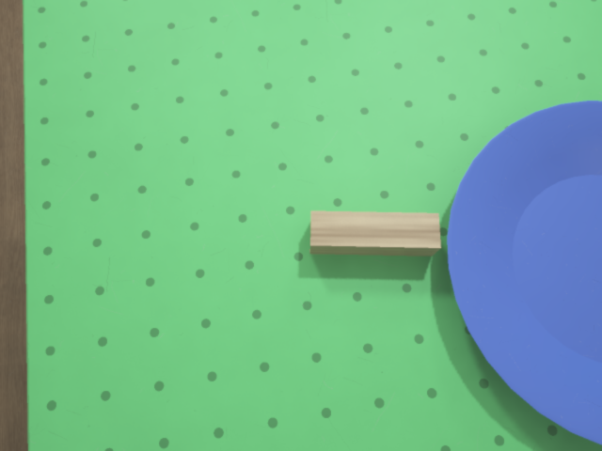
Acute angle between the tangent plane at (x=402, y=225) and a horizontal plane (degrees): 0
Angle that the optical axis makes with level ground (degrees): 73
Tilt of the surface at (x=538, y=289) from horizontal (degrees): 0
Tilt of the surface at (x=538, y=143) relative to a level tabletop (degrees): 22
